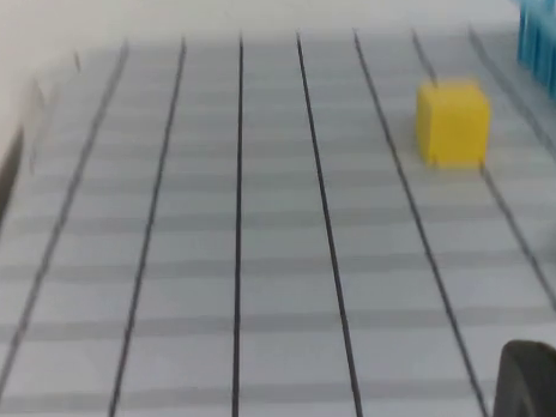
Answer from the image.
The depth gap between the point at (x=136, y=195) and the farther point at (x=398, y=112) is 9.3 cm.
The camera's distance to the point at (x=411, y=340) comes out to 33.0 cm.
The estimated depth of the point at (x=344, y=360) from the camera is 32.0 cm.
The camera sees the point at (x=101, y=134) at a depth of 51.0 cm.
